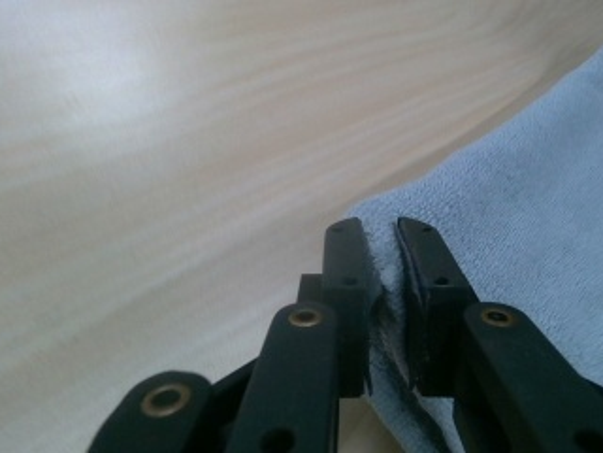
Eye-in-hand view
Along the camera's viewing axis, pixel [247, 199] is 6.5 in out.
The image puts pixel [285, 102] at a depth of 8.0 in.
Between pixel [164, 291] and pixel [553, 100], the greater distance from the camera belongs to pixel [553, 100].
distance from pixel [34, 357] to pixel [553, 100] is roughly 10.3 in
